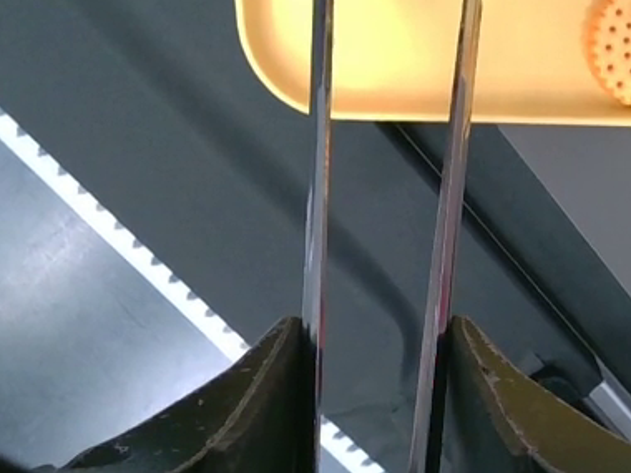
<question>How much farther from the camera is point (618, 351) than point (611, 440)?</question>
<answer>20.2 cm</answer>
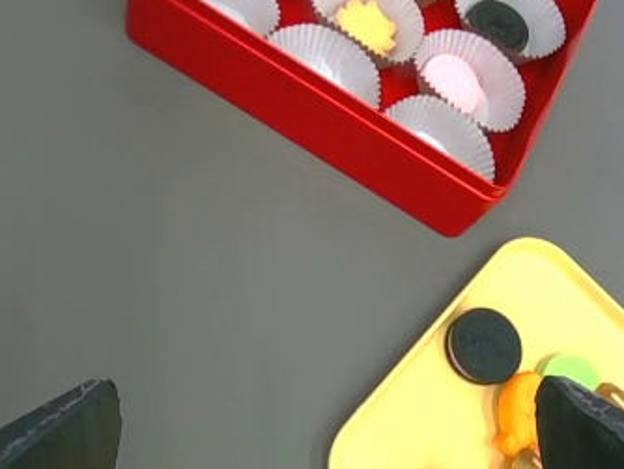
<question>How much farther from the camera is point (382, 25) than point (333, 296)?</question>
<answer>7.1 cm</answer>
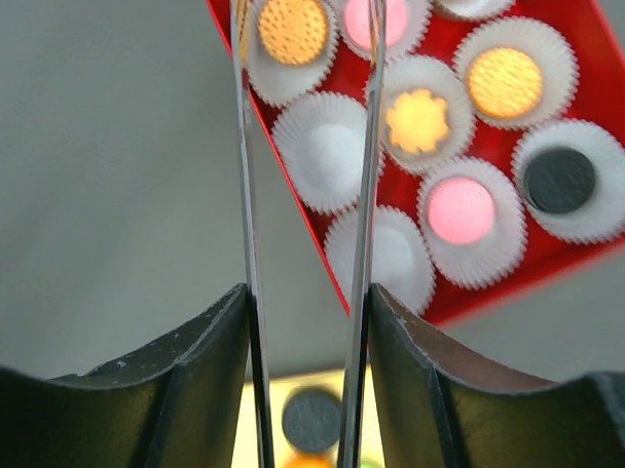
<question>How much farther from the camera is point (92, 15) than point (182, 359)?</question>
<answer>23.5 cm</answer>
